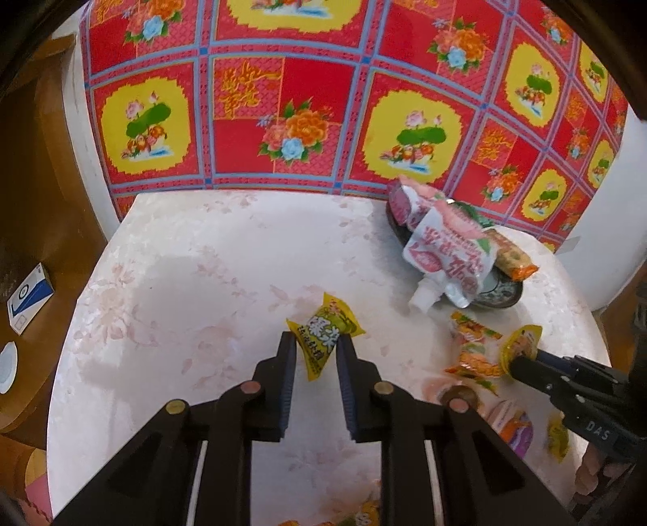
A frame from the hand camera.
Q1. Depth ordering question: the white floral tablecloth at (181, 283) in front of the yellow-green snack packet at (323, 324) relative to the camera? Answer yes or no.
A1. no

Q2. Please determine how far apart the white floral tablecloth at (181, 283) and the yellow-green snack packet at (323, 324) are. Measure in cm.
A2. 10.9

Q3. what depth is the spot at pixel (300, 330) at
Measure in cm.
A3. 12.0

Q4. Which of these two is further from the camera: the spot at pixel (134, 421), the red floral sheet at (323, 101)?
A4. red floral sheet at (323, 101)

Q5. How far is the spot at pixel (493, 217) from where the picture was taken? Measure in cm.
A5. 31.0

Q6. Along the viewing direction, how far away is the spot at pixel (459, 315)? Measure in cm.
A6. 15.5

